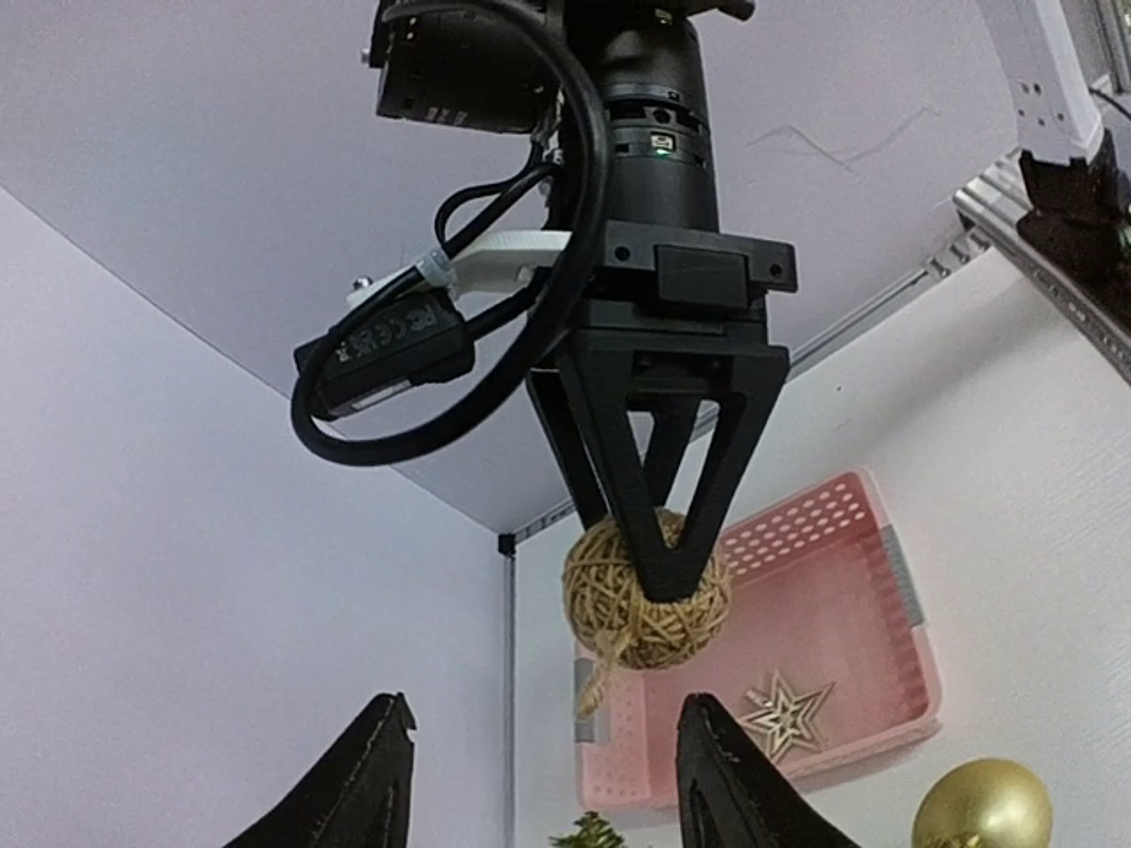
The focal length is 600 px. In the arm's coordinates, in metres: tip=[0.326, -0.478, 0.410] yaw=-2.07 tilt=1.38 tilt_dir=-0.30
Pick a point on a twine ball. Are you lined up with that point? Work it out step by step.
Twine ball: pixel (630, 631)
Going straight down, the gripper lands at: (959, 812)
Offset right in the image ≈ -0.024 m
Offset up in the image ≈ 0.051 m
Image right, in the arm's axes = (cos(yaw), sin(yaw)) = (cos(-2.07), sin(-2.07)) = (-0.479, -0.878)
Image up, in the arm's axes = (-sin(yaw), cos(yaw)) = (0.878, -0.479)
Move = offset right × image right + offset up × image up = -0.024 × (-0.479, -0.878) + 0.051 × (0.878, -0.479) = (0.056, -0.003) m
New position = tip + move = (0.326, -0.478) + (0.056, -0.003) = (0.382, -0.481) m
Distance to move = √(0.056² + (-0.003)²) = 0.056 m
Lined up (within 0.02 m)? 0.056 ≥ 0.02, so no
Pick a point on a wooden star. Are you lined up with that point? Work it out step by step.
Wooden star: pixel (783, 716)
Going straight down, the gripper lands at: (959, 812)
Offset right in the image ≈ -0.116 m
Offset up in the image ≈ 0.123 m
Image right, in the arm's axes = (cos(yaw), sin(yaw)) = (cos(-2.07), sin(-2.07)) = (-0.479, -0.878)
Image up, in the arm's axes = (-sin(yaw), cos(yaw)) = (0.878, -0.479)
Move = offset right × image right + offset up × image up = -0.116 × (-0.479, -0.878) + 0.123 × (0.878, -0.479) = (0.164, 0.043) m
New position = tip + move = (0.326, -0.478) + (0.164, 0.043) = (0.490, -0.435) m
Distance to move = √(0.164² + 0.043²) = 0.170 m
Lined up (within 0.02 m)? 0.170 ≥ 0.02, so no
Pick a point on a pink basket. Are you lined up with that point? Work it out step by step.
Pink basket: pixel (826, 610)
Going straight down, the gripper lands at: (959, 812)
Offset right in the image ≈ -0.057 m
Offset up in the image ≈ 0.199 m
Image right, in the arm's axes = (cos(yaw), sin(yaw)) = (cos(-2.07), sin(-2.07)) = (-0.479, -0.878)
Image up, in the arm's axes = (-sin(yaw), cos(yaw)) = (0.878, -0.479)
Move = offset right × image right + offset up × image up = -0.057 × (-0.479, -0.878) + 0.199 × (0.878, -0.479) = (0.202, -0.045) m
New position = tip + move = (0.326, -0.478) + (0.202, -0.045) = (0.528, -0.523) m
Distance to move = √(0.202² + (-0.045)²) = 0.207 m
Lined up (within 0.02 m)? 0.207 ≥ 0.02, so no
